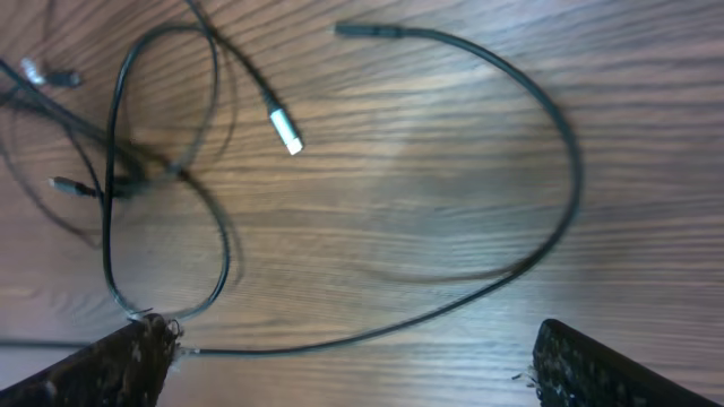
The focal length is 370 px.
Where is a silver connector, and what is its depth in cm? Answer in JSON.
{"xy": [277, 117], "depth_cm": 23.3}
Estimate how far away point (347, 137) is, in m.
0.222
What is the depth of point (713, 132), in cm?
15.7
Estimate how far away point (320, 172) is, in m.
0.236
